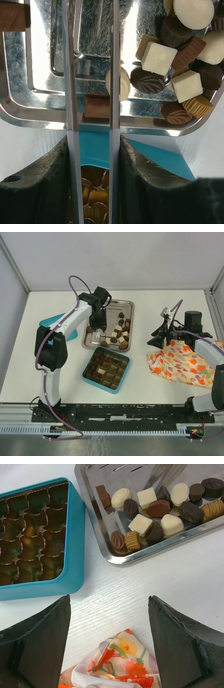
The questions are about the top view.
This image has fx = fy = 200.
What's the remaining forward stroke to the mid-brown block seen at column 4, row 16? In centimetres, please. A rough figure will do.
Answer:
Around 8 cm.
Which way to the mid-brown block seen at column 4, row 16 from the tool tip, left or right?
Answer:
Left.
